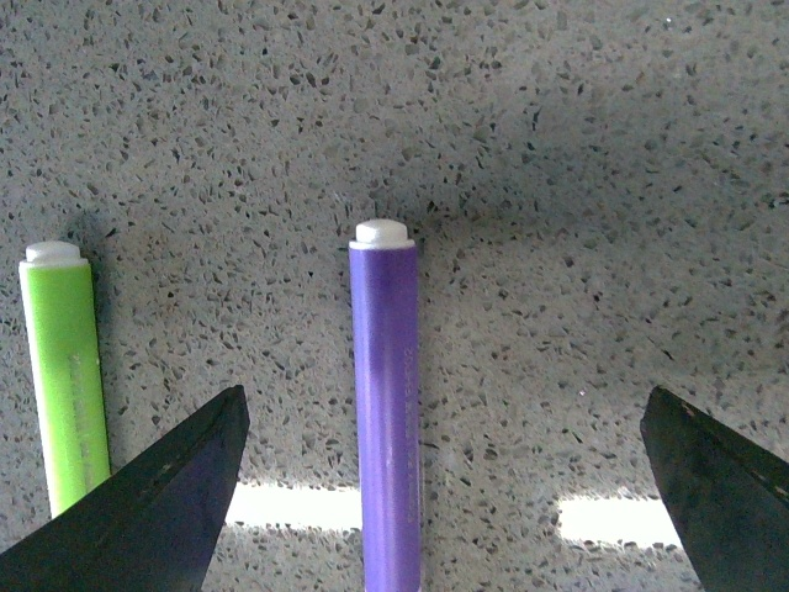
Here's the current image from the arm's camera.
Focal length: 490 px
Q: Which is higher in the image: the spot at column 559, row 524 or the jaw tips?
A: The jaw tips.
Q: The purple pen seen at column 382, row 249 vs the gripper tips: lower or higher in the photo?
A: Higher.
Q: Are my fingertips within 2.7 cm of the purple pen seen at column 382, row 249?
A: Nope.
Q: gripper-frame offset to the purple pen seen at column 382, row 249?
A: Left: 1.1 cm, then up: 2.4 cm, then forward: 2.6 cm.
